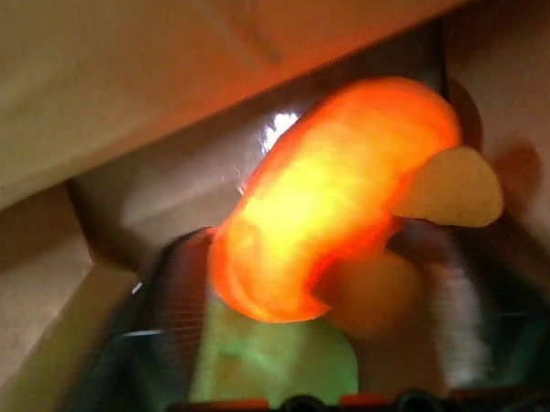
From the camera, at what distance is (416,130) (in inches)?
3.84

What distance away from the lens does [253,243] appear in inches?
4.00

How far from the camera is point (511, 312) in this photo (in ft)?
0.226

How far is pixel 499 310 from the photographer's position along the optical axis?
7.0cm

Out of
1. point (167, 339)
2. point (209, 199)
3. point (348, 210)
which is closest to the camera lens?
point (167, 339)

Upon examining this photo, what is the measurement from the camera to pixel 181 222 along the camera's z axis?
0.175 m

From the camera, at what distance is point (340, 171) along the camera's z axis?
0.323 feet

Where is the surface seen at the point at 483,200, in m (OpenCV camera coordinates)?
(0.051, -0.001, 0.088)

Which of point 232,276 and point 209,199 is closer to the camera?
point 232,276

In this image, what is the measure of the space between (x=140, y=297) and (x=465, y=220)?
7.6 cm

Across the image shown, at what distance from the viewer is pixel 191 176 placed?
0.168 m

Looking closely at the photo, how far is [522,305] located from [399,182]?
40 mm

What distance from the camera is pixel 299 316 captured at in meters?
0.101

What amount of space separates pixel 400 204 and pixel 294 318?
0.042 metres

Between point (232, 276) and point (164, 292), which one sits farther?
point (232, 276)

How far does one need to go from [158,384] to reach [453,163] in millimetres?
83

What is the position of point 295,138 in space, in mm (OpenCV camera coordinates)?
(6, -20, 106)

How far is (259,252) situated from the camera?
0.100 meters

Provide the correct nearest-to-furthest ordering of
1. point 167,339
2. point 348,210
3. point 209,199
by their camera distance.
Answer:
point 167,339 → point 348,210 → point 209,199

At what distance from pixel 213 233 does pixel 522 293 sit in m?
0.079

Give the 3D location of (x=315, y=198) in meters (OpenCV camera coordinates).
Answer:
(0.011, -0.002, 0.096)

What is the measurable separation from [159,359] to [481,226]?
78 millimetres

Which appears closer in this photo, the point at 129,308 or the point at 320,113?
the point at 129,308
